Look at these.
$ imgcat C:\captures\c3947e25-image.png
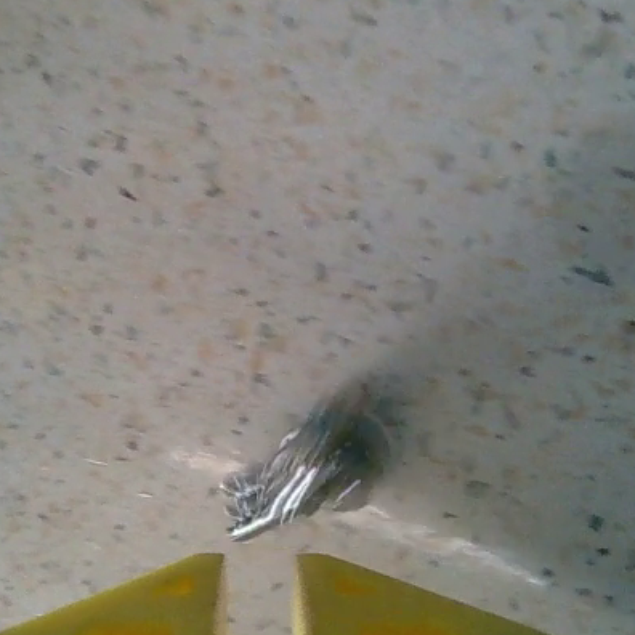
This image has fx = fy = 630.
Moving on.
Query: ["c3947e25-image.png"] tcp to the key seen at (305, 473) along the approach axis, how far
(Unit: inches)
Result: Estimated 1.0 inches.
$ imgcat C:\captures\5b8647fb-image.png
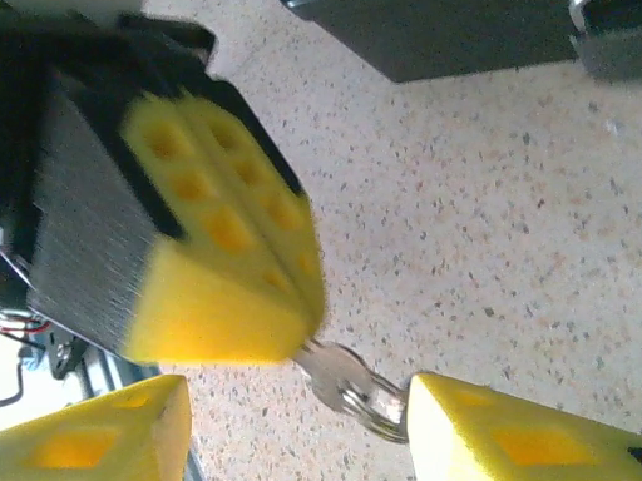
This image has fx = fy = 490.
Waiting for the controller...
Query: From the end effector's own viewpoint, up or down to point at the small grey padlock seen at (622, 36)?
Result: Shift up.
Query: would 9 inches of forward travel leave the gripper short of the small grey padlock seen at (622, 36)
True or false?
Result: False
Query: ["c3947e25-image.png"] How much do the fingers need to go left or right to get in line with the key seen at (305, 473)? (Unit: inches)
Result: 0.3 inches right, roughly.
